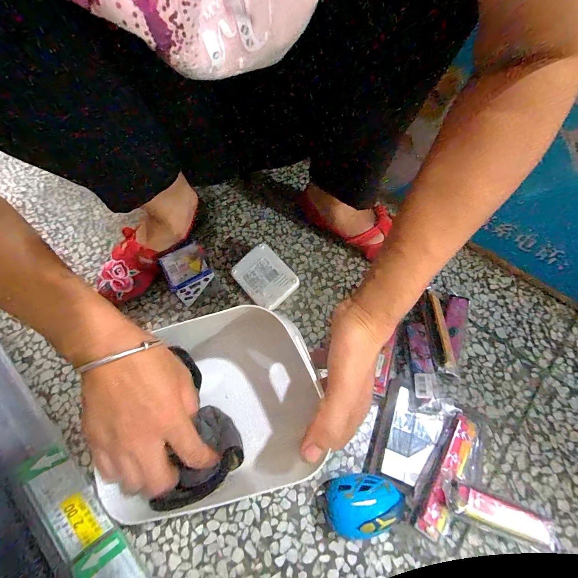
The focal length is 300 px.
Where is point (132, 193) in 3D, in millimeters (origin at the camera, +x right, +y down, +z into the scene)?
(-191, -117, 368)

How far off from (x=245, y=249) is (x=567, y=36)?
431mm

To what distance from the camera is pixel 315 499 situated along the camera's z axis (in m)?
0.346

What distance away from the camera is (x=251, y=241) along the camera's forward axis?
0.532 m

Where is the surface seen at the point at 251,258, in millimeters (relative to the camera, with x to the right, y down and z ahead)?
(-58, -47, 463)

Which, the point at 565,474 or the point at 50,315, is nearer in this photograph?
the point at 50,315

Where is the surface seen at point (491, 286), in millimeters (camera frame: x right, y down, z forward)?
(323, -4, 482)

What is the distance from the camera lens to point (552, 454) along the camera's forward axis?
1.206 ft

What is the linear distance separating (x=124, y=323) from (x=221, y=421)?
0.133m

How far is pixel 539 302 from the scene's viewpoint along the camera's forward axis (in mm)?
469

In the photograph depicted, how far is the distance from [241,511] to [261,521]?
24 millimetres

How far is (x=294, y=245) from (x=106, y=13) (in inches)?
15.56

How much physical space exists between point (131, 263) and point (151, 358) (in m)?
0.259

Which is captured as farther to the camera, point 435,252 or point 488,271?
point 488,271

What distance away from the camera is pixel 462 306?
1.516ft

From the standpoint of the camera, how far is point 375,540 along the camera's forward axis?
327 millimetres

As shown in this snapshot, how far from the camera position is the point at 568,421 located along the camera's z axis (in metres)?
0.385

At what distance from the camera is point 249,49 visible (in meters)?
0.199

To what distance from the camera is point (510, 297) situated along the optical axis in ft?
1.554

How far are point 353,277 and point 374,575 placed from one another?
14.29 inches

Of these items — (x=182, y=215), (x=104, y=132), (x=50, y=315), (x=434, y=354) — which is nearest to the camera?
(x=50, y=315)

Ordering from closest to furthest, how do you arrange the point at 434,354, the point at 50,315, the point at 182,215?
the point at 50,315, the point at 434,354, the point at 182,215

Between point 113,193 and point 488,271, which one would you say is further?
point 488,271
